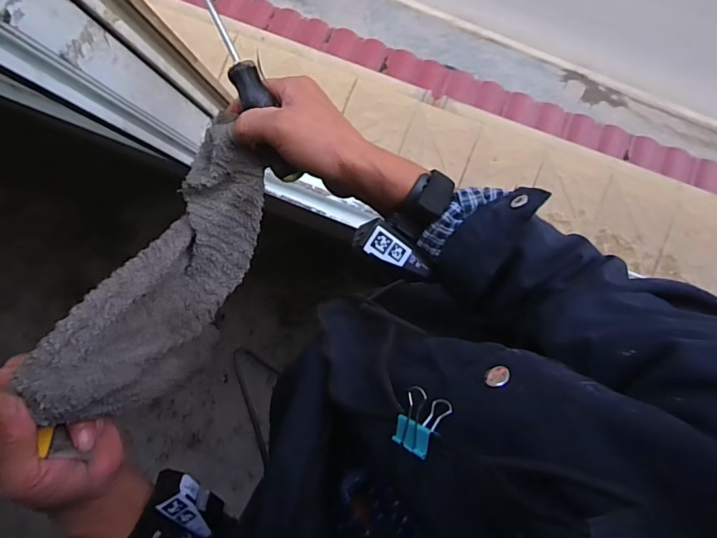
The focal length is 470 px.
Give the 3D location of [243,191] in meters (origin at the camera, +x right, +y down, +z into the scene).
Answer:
(-0.101, -0.068, 0.417)

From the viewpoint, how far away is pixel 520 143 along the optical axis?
681mm

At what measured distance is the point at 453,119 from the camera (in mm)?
687

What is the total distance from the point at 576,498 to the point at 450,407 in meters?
0.085

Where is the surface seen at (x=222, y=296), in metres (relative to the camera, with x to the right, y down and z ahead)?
(-0.122, 0.025, 0.422)

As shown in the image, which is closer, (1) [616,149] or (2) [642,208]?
(2) [642,208]

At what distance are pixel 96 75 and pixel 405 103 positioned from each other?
1.420 feet

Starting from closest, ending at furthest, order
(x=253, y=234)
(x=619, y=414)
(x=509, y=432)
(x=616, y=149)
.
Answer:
(x=619, y=414)
(x=509, y=432)
(x=253, y=234)
(x=616, y=149)

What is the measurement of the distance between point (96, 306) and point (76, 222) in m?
1.504

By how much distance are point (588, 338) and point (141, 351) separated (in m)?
0.314

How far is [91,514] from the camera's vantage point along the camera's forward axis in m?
0.370

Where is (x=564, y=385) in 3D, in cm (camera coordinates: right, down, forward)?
(10.7, 6.1, 24.3)

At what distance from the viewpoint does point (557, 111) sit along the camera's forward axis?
4.473 feet

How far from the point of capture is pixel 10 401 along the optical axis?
0.307 metres

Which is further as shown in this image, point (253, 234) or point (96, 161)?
point (96, 161)

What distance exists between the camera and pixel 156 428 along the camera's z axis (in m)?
1.476

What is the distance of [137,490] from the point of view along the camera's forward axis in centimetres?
40.0

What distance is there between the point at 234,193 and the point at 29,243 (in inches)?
60.13

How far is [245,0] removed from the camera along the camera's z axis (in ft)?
4.808

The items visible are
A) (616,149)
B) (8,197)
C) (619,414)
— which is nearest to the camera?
(619,414)

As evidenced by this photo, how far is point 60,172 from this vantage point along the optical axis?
5.140 ft

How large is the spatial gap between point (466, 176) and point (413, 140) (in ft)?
0.309

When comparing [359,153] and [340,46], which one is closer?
[359,153]
